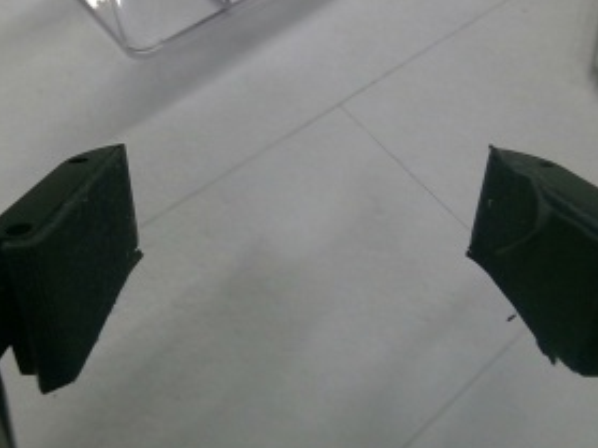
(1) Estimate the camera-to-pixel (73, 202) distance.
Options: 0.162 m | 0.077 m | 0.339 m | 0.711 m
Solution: 0.077 m
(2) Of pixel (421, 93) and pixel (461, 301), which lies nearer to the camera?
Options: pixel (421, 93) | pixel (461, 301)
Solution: pixel (461, 301)
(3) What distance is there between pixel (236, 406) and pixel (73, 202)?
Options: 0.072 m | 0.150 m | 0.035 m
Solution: 0.072 m
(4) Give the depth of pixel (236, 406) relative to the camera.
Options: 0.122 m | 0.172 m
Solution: 0.122 m
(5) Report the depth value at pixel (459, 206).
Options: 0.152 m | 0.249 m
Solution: 0.152 m
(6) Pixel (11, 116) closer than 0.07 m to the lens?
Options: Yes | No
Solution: No
